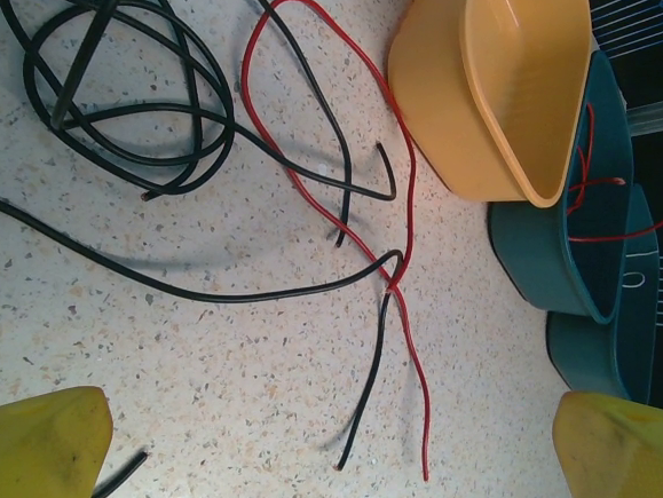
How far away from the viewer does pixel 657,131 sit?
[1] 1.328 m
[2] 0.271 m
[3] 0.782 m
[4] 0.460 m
3
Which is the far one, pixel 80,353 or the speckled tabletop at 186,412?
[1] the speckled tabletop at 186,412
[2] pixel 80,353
1
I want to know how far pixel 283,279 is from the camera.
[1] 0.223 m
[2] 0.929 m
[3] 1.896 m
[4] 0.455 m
1
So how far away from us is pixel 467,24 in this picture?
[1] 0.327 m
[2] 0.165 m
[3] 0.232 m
3
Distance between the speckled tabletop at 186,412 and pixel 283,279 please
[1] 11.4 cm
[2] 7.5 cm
2
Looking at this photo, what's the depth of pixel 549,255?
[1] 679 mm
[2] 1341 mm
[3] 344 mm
3
